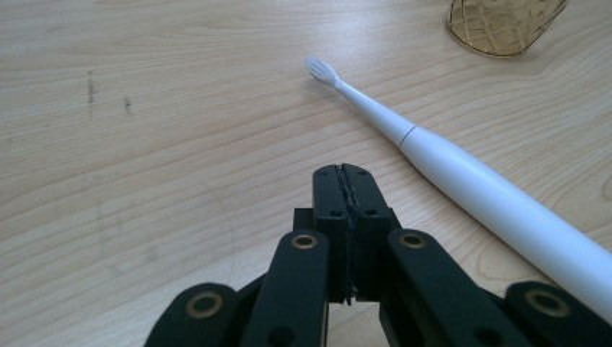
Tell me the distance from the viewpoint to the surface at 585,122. 21.2 cm
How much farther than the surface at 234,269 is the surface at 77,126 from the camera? 3.6 cm
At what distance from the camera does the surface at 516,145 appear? 19.8 cm
